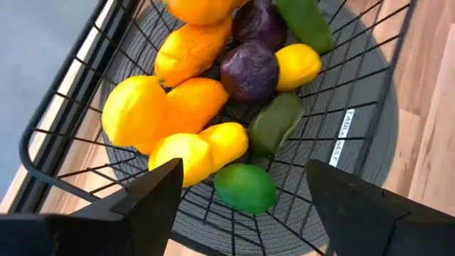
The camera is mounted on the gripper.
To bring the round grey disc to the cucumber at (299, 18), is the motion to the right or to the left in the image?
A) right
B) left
A

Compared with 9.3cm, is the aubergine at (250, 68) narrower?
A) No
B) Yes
B

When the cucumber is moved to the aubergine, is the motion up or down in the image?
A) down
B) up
A

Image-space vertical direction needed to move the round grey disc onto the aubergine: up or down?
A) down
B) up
B

